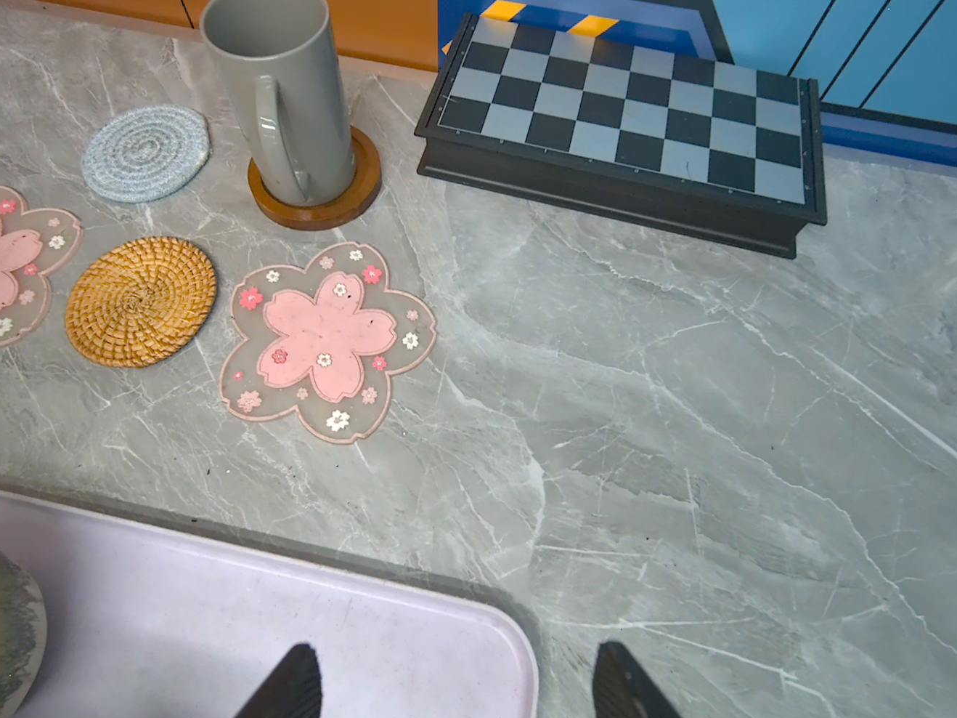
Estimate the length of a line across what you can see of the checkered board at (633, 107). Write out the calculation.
Real span ≈ 30.2 cm
Endpoints: (448, 69), (809, 144)
Span in the image = √((809 − 448)² + (144 − 69)²) = 369 px
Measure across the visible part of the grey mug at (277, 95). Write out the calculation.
Real span ≈ 7.1 cm
Endpoints: (236, 112), (338, 70)
Span in the image = √((338 − 236)² + (112 − 70)²) = 110 px
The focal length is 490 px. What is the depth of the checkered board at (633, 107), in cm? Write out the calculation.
Depth = focal length × real span / span in the image = 490 × 30.2 / 369 = 40.1 cm
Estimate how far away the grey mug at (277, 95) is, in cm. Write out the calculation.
Depth = focal length × real span / span in the image = 490 × 7.1 / 110 = 31.6 cm
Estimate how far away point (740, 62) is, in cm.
43.6
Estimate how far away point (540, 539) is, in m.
0.302
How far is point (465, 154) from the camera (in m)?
0.400
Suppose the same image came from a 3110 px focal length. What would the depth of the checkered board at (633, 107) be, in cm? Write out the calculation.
Depth = focal length × real span / span in the image = 3110 × 30.2 / 369 = 254.5 cm
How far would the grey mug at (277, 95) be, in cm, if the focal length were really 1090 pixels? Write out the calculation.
Depth = focal length × real span / span in the image = 1090 × 7.1 / 110 = 70.4 cm
